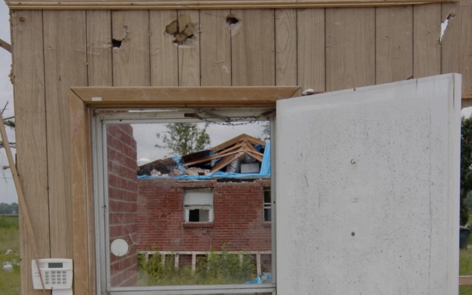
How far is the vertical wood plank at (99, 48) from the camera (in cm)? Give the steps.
Endpoints: (98, 10), (100, 86)
Physical size: about 36.5 cm
Apparent size = sqrt((100 - 98)^2 + (86 - 10)^2) = 76 px
Focal length: about 400 px
Depth = focal length * physical size / apparent size = 400 * 36.5 / 76 = 192.1 cm
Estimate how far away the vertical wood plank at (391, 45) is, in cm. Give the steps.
Endpoints: (394, 7), (393, 81)
Physical size: about 35.8 cm
Apparent size = sqrt((394 - 393)^2 + (81 - 7)^2) = 74 px
Depth = focal length * physical size / apparent size = 400 * 35.8 / 74 = 193.5 cm
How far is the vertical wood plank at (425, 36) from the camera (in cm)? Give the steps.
Endpoints: (427, 4), (426, 76)
Physical size: about 34.6 cm
Apparent size = sqrt((427 - 426)^2 + (76 - 4)^2) = 72 px
Depth = focal length * physical size / apparent size = 400 * 34.6 / 72 = 192.2 cm
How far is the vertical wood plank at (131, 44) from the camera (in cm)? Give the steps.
Endpoints: (129, 10), (131, 86)
Physical size: about 36.3 cm
Apparent size = sqrt((131 - 129)^2 + (86 - 10)^2) = 76 px
Depth = focal length * physical size / apparent size = 400 * 36.3 / 76 = 191.1 cm
